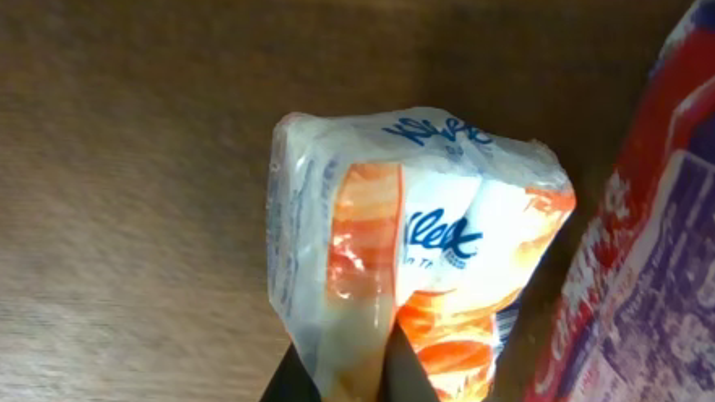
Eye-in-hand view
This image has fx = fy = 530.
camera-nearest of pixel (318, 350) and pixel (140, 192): Pixel (318, 350).
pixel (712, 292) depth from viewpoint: 76 mm.
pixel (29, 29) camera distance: 112 mm.
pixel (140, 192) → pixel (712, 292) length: 116 mm.
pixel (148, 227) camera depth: 130 mm.
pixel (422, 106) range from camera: 115 mm.
